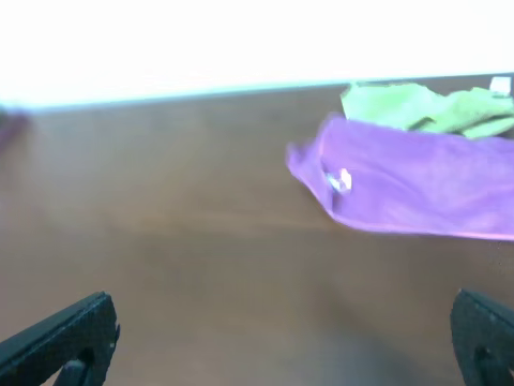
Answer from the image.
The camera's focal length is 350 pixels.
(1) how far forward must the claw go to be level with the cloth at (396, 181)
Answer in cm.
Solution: 25.5 centimetres
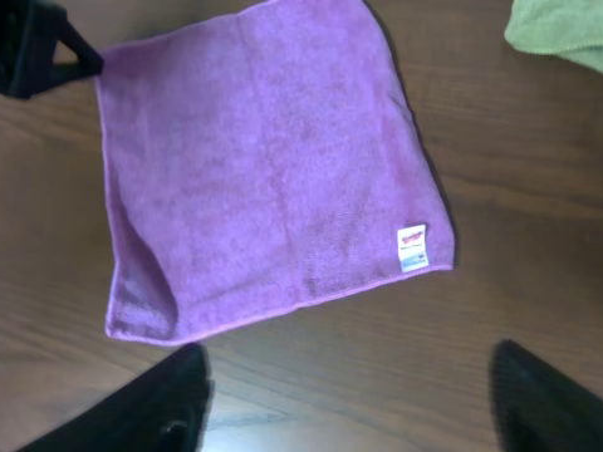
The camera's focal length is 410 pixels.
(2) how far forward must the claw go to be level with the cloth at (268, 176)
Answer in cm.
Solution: 25.9 centimetres
